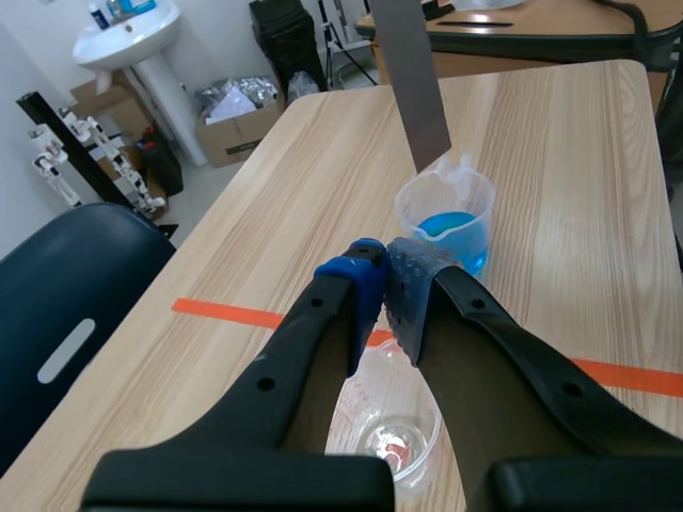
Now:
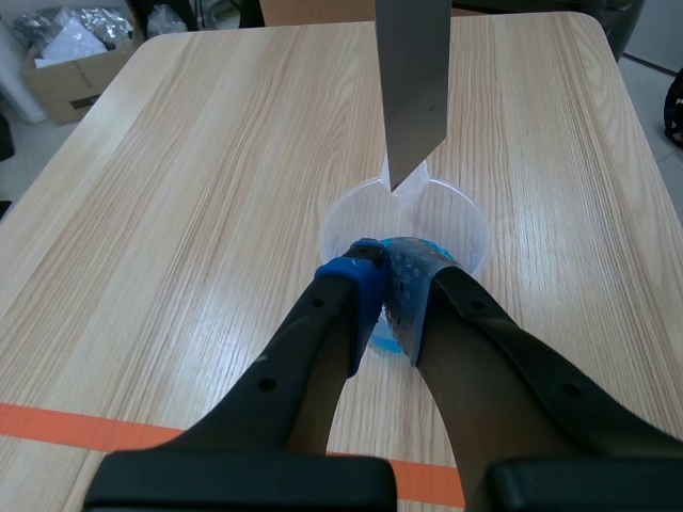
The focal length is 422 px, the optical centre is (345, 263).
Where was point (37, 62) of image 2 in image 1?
[207, 120]
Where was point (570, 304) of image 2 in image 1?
[568, 258]
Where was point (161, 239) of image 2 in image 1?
[301, 220]
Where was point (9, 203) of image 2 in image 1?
[177, 225]
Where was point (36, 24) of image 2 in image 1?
[209, 92]
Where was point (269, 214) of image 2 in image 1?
[370, 206]
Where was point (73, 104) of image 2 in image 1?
[227, 151]
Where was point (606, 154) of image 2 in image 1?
[622, 163]
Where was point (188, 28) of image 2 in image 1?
[319, 88]
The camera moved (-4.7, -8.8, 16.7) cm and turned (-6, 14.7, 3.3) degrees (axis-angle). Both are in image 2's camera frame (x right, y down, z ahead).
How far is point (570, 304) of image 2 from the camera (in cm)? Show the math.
Match in image 1: (568, 258)
Lens distortion: small
Corrected for the turn = (568, 258) rotated by (6, -14.7, -3.3) degrees = (443, 207)
Shift in x = 443 − 570 = -127 px
Pixels from centre = 443 − 345 = 98 px
Depth = (focal length × move right − pixels from centre × move ahead) / shift = (422 × (-4.7) − 98 × 16.7) / (-127) = (-1983.4 − 1636.6) / (-127) = -3620 / (-127) = 28.5 cm
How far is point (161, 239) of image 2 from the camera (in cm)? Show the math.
Match in image 1: (301, 220)
Lens distortion: small
Corrected for the turn = (301, 220) rotated by (6, -14.7, -3.3) degrees = (180, 176)
Shift in y = 176 − 239 = -63 px
Pixels from centre = 176 − 263 = -87 px
Depth = (focal length × move down − pixels from centre × move ahead) / shift = (422 × (-8.8) − (-87) × 16.7) / (-63) = (-3713.6 − (-1452.9)) / (-63) = -2260.7 / (-63) = 35.9 cm
